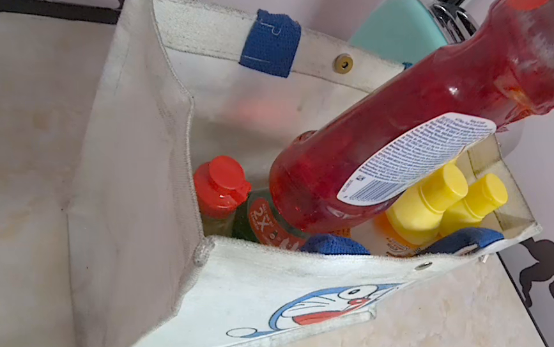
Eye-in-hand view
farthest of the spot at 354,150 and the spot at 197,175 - the spot at 197,175
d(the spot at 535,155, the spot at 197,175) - 722mm
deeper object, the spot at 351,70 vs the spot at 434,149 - the spot at 351,70
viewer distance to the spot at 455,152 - 198mm
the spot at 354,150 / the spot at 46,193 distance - 305mm
